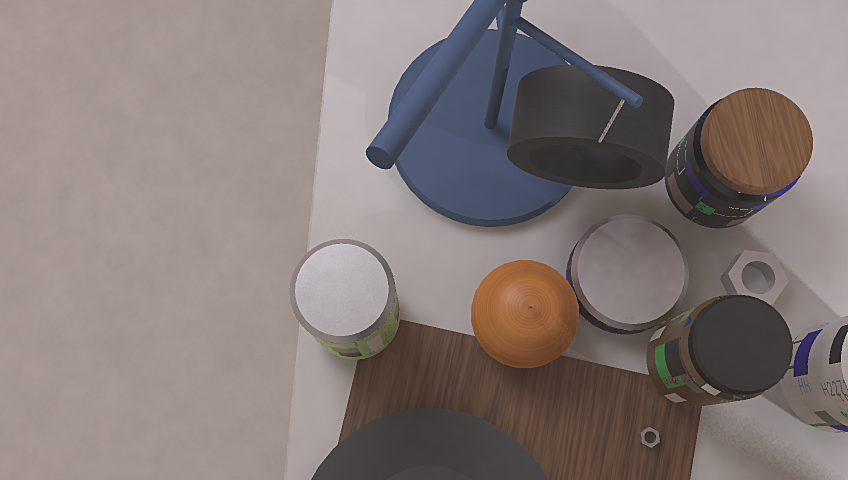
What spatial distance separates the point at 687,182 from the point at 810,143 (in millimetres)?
86

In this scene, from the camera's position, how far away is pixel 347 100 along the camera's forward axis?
75.3cm

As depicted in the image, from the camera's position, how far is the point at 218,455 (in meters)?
1.330

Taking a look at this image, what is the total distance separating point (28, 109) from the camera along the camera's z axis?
1437mm

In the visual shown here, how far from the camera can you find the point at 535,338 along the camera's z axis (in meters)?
0.645

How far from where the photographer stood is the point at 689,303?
0.719 meters

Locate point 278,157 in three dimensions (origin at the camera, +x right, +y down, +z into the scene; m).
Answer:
(-0.215, -0.122, 1.420)

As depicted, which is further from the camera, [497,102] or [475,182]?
[475,182]

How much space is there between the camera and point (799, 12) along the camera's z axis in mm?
768

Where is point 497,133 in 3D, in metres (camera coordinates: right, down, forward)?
(0.056, -0.081, 0.733)

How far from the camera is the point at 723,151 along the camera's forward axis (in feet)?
2.078

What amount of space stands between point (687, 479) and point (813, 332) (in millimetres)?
137

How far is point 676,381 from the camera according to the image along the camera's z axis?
64.0cm

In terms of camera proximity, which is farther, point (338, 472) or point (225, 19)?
point (225, 19)

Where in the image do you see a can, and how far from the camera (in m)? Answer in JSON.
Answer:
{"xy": [628, 274], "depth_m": 0.688}

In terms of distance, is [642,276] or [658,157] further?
[642,276]

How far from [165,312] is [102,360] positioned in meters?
0.109

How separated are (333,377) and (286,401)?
0.661 m
